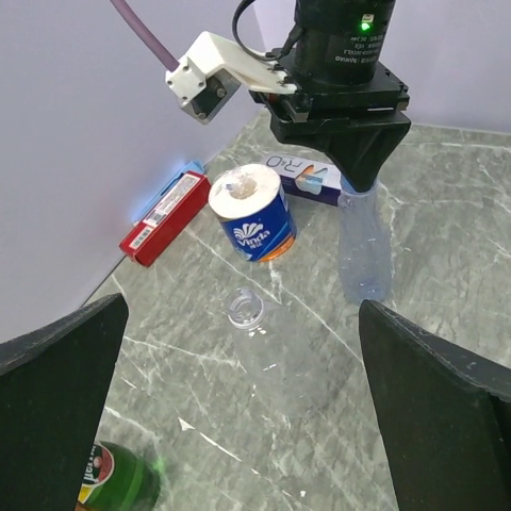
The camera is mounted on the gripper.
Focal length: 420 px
Prompt: Scanning the photo from the right edge inward, does the blue-and-white paper roll show up later than the dark green bottle at x=115, y=479?
Response: no

Prompt: Would sliding the dark green bottle at x=115, y=479 rightward in the image start closing the horizontal gap to the blue-and-white paper roll?
Response: yes

